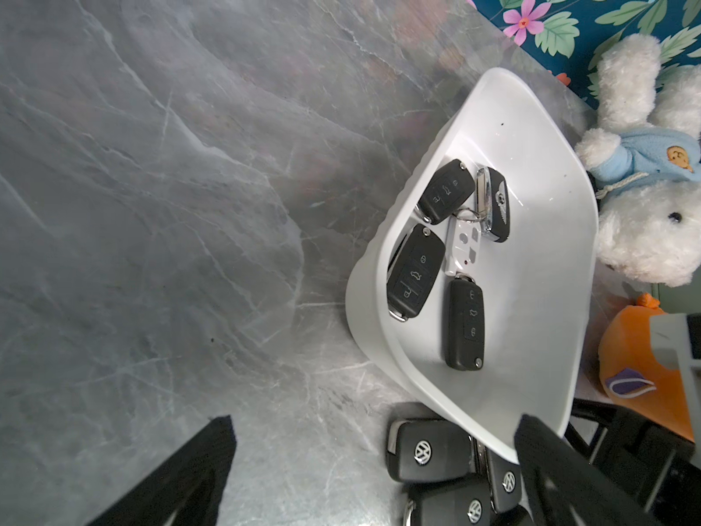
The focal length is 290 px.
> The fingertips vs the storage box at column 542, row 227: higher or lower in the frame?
lower
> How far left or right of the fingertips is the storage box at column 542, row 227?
right: 16.0 cm
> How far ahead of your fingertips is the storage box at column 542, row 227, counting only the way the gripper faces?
21.2 cm
